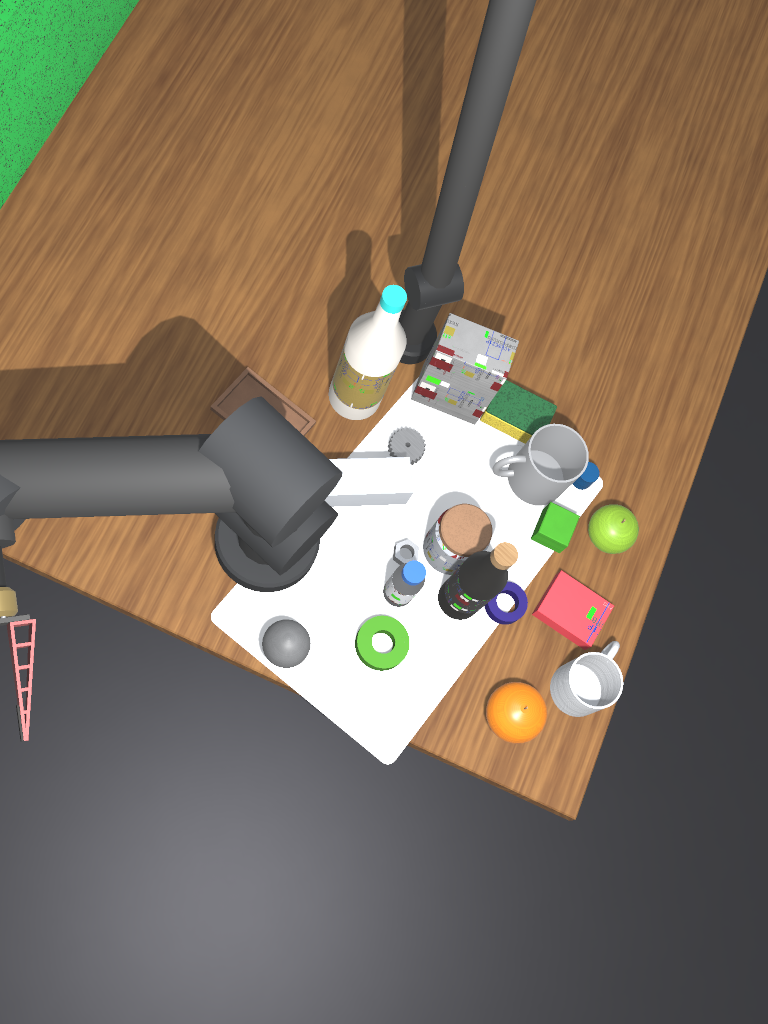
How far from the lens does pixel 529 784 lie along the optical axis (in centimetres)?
152.7

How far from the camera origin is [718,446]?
2.765 m

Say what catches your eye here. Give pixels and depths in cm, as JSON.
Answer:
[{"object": "cylinder", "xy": [587, 477], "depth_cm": 164.2}, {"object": "sponge", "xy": [518, 412], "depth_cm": 164.7}]

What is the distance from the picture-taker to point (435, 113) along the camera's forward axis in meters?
1.827

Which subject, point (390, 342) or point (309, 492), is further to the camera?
point (390, 342)

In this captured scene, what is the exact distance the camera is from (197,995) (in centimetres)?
218.9

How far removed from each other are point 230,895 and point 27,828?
0.416 meters

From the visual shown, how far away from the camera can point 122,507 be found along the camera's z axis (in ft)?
3.814

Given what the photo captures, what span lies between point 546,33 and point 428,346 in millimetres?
652

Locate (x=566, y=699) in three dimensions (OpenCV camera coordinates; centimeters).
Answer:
(24.3, 25.0, 152.5)

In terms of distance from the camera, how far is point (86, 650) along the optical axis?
7.697ft

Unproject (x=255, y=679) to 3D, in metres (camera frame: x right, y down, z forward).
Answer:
(-0.268, 0.350, 2.391)

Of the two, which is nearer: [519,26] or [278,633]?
[519,26]

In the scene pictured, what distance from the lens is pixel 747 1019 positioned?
2.366m

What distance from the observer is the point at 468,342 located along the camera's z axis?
5.001 feet

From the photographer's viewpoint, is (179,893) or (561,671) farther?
(179,893)

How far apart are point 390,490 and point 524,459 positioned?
0.622 feet

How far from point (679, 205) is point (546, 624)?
0.749 metres
